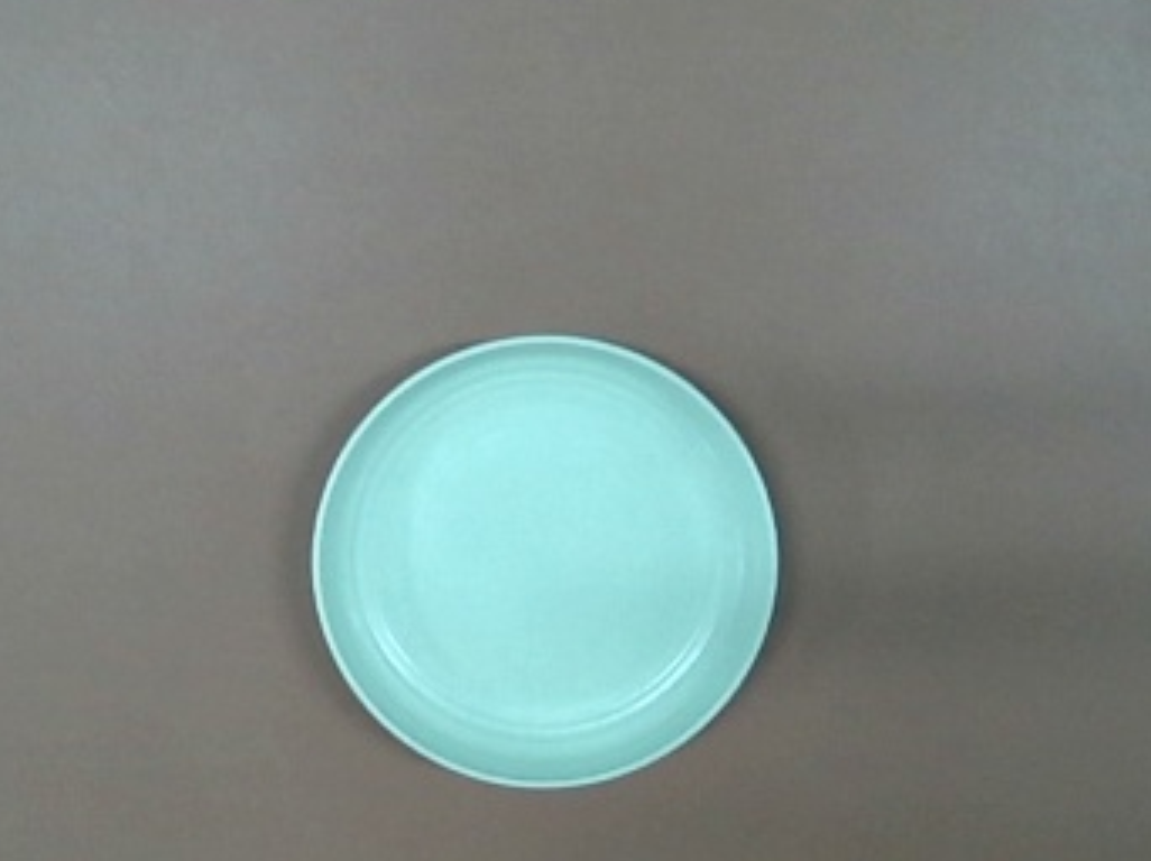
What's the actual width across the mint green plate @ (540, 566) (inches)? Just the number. 8.0
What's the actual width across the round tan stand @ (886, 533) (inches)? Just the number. not in this picture
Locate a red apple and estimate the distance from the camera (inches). not visible
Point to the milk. no milk in this image
